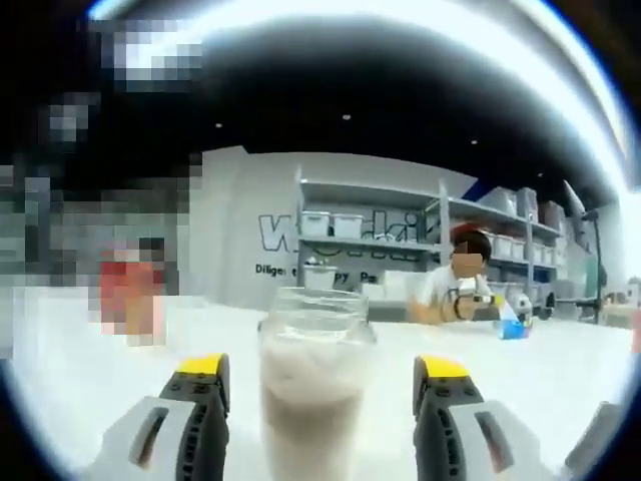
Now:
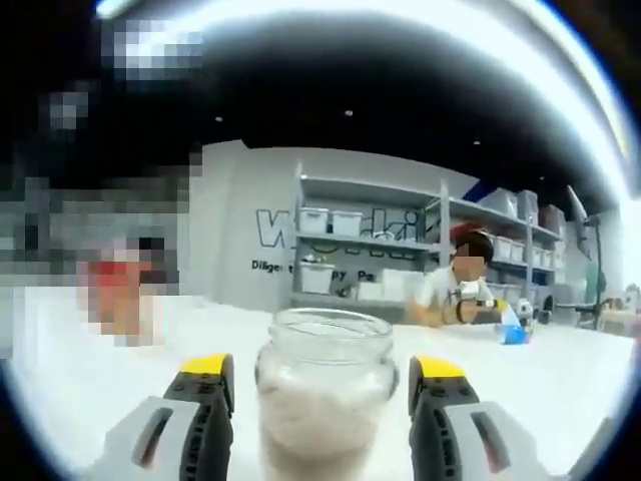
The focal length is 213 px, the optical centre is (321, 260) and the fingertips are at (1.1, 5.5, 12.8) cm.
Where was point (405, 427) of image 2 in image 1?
[409, 426]
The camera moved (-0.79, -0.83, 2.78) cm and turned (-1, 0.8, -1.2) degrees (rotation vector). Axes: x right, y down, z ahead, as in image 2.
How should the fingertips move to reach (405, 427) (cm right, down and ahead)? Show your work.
Match in image 1: (409, 426)
Lens distortion: too large to triangulate
Depth: about 19.1 cm
Right of the camera: about 10.5 cm
Down from the camera: about 21.1 cm
From the fingertips = (right, down, depth) - fingertips = (10.5, 21.1, 19.1) - (1.1, 5.5, 12.8) = (9.4, 15.6, 6.3) cm
Between the fingers? no
